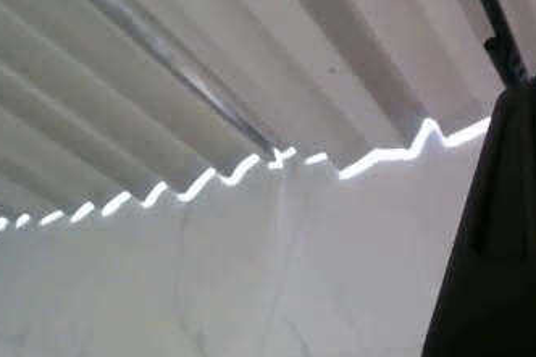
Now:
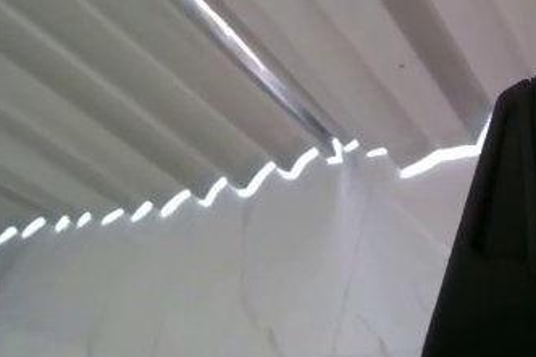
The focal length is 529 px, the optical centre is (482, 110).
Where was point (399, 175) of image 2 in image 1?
[338, 178]
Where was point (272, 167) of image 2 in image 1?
[212, 173]
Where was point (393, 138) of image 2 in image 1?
[330, 142]
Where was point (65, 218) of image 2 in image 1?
[2, 219]
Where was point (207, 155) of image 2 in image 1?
[146, 161]
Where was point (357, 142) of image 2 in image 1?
[294, 149]
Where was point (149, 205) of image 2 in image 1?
[90, 206]
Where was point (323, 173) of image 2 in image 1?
[264, 178]
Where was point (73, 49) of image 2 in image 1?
out of view
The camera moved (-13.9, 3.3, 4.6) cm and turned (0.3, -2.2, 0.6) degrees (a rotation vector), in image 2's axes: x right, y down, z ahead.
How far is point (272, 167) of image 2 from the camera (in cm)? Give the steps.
Same point in image 1: (212, 173)
Lens distortion: small
Corrected for the turn = (212, 173) rotated by (-0.3, 2.2, -0.6) degrees = (238, 177)
Parallax in x = 238 - 272 = -34 px
Pixels from centre = 238 - 482 = -244 px
Depth = (focal length · move right - pixels from centre · move ahead) / parallax = (529 · (-13.9) - (-244) · 4.6) / (-34) = (-7353.1 - (-1122.4)) / (-34) = -6230.7 / (-34) = 183.3 cm
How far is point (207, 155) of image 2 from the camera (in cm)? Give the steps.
Same point in image 1: (146, 161)
Lens distortion: small
Corrected for the turn = (146, 161) rotated by (-0.3, 2.2, -0.6) degrees = (174, 166)
Parallax in x = 174 - 207 = -33 px
Pixels from centre = 174 - 482 = -308 px
Depth = (focal length · move right - pixels from centre · move ahead) / parallax = (529 · (-13.9) - (-308) · 4.6) / (-33) = (-7353.1 - (-1416.8)) / (-33) = -5936.3 / (-33) = 179.9 cm
